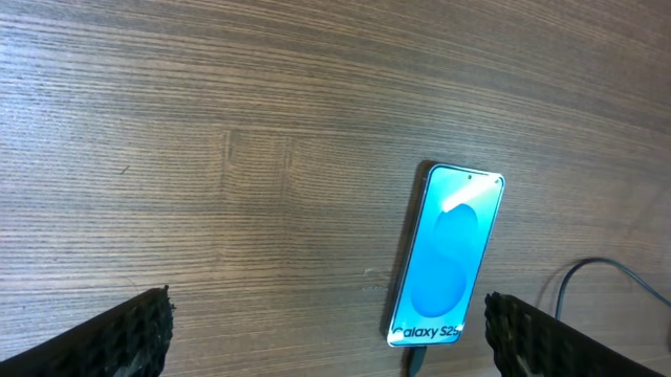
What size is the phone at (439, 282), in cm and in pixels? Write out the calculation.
Physical size ≈ 14.4 cm
Edges: (424, 345), (466, 169)
Apparent size = √((466 - 424)² + (345 - 169)²) = 181 px
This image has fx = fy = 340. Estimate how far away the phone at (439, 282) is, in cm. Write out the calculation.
Depth = focal length × physical size / apparent size = 340 × 14.4 / 181 = 27.0 cm
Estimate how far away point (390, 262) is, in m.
0.254
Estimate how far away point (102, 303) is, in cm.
19.2
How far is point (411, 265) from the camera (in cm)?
25.2
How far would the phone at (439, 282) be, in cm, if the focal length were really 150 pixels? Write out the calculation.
Depth = focal length × physical size / apparent size = 150 × 14.4 / 181 = 11.9 cm
